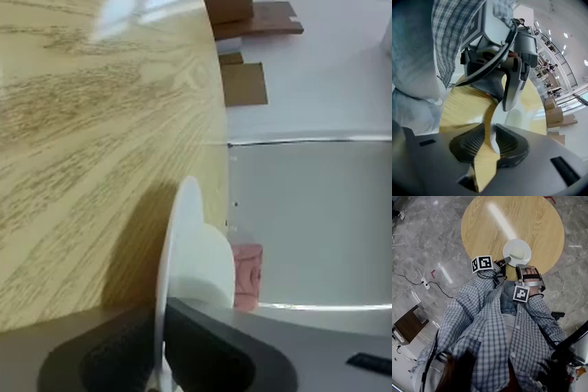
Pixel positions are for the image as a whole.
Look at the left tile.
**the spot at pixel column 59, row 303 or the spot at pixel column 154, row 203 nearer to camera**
Pretty sure it's the spot at pixel column 59, row 303.

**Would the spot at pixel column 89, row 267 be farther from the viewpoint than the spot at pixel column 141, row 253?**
No

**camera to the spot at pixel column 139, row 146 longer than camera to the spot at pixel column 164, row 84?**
No

